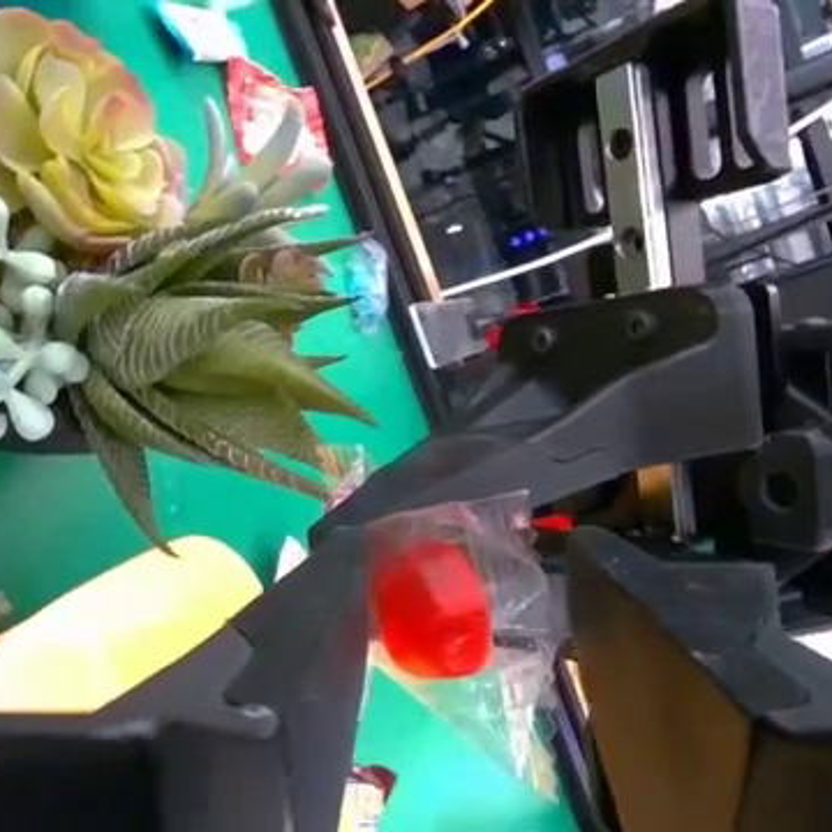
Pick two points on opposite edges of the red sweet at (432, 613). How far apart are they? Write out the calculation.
Physical span: about 2.0 cm
Edges: (432, 541), (432, 678)
Span in the image = 678 - 541 = 137 px
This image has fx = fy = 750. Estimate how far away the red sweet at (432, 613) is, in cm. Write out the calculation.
Distance from the camera = focal length * physical span / span in the image = 750 * 2.0 / 137 = 10.9 cm
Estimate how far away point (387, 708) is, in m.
0.378
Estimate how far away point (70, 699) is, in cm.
14.8
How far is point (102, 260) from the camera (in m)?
0.174
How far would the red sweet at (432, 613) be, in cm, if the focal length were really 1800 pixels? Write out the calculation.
Distance from the camera = focal length * physical span / span in the image = 1800 * 2.0 / 137 = 26.3 cm
